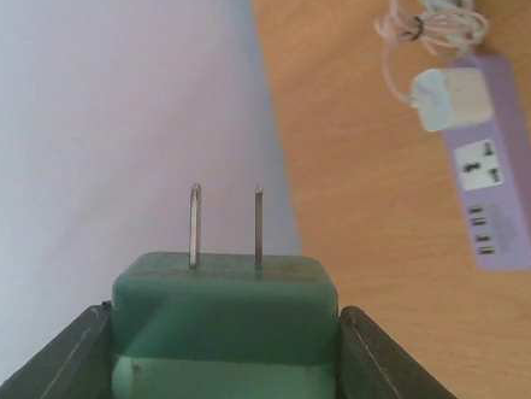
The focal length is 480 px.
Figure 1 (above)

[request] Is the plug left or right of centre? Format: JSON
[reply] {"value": "right"}
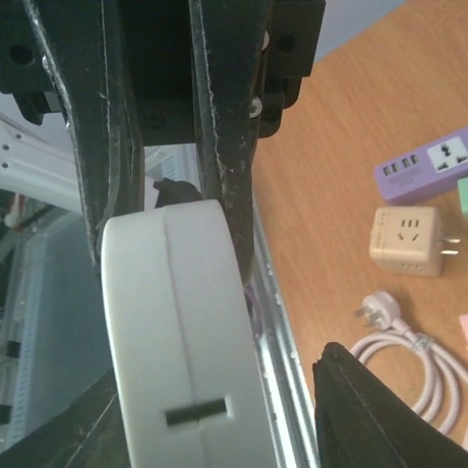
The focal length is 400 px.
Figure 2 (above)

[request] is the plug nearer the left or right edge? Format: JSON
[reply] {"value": "right"}
